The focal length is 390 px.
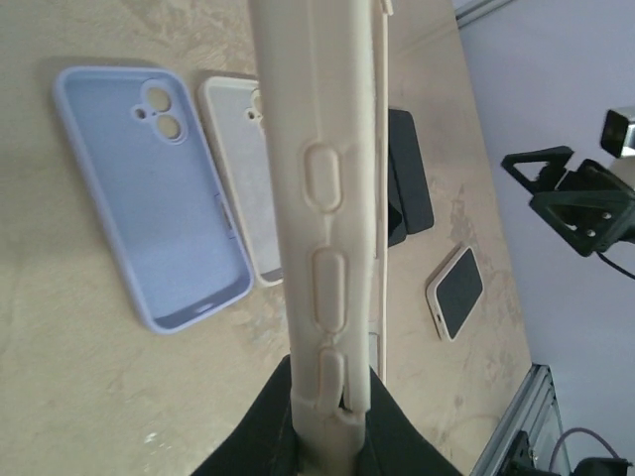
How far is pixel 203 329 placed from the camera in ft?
0.789

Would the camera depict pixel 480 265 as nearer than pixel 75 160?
No

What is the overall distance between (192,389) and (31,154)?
15.2 cm

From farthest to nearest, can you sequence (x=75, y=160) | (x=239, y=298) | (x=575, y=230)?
(x=575, y=230)
(x=239, y=298)
(x=75, y=160)

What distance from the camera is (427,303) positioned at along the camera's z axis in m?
0.458

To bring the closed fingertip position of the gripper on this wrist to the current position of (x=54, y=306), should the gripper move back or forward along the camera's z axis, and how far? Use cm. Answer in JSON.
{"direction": "forward", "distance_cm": 8.9}

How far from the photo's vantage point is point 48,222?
18.8 cm

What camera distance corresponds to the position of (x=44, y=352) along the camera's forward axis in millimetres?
179

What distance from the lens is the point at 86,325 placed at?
193 mm

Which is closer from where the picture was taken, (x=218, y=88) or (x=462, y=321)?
(x=218, y=88)

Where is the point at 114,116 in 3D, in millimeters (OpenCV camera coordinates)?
(-115, -69, 216)

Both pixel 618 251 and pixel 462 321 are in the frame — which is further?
pixel 618 251

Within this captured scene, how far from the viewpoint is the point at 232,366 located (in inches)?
9.90

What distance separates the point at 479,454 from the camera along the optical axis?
50.2 cm

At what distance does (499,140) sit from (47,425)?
2.660ft

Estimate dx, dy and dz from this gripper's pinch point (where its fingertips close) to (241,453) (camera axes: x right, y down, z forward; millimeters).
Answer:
(-12, -4, -42)

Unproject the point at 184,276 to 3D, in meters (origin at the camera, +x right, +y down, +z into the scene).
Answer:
(-0.081, 0.022, 0.232)

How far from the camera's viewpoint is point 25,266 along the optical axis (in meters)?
0.178

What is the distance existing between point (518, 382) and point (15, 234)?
722 millimetres

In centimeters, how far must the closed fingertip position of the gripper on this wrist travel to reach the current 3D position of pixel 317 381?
4.4

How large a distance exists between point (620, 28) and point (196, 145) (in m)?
0.740

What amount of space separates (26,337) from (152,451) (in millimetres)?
88

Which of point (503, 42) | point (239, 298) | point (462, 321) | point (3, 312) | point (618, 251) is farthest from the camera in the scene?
point (503, 42)

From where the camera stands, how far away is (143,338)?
21.3cm

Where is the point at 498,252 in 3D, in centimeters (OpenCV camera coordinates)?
(31.6, 2.3, 67.8)

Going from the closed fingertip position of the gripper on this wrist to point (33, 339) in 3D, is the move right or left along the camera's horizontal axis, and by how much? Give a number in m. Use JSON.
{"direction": "left", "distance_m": 0.133}

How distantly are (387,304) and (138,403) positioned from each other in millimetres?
253
